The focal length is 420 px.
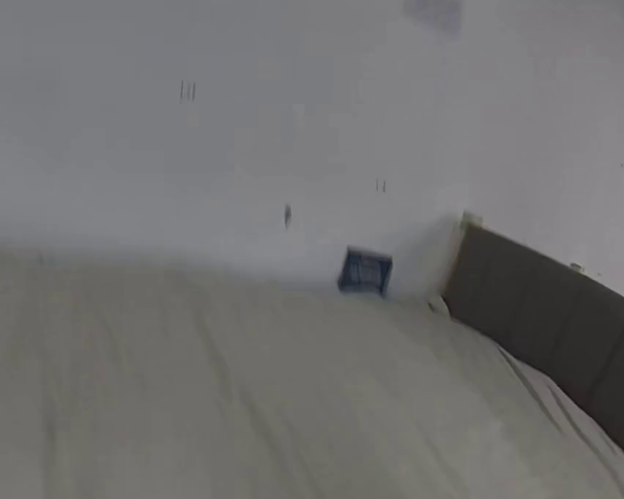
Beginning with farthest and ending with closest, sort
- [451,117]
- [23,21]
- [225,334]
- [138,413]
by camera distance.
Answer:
[451,117], [23,21], [225,334], [138,413]

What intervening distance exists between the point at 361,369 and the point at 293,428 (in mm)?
262

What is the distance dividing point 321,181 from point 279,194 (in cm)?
13.3

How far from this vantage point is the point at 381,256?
1371mm

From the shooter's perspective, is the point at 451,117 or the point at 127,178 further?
the point at 451,117

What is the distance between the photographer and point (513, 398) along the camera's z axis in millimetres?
812

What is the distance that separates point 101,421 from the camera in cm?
38.1

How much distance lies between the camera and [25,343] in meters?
0.471

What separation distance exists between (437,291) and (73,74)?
1.274m

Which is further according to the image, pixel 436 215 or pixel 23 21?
pixel 436 215

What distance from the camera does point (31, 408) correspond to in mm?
354

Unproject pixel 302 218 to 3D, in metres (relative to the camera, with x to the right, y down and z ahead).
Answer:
(-0.027, -0.091, 1.231)

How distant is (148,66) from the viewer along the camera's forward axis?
0.959 metres

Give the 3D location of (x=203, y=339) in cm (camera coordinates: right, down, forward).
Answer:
(-17.7, 14.7, 66.1)

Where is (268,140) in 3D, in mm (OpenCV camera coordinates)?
(-107, -299, 1134)

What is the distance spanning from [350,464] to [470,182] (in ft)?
3.941

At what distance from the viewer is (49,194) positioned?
0.931 m

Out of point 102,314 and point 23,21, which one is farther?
point 23,21

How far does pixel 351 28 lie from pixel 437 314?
87.6 cm

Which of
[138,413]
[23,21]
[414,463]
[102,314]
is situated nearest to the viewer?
[138,413]

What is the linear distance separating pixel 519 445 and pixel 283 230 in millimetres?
828

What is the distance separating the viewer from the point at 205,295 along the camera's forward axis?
87.4cm

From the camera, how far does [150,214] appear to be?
3.458 feet
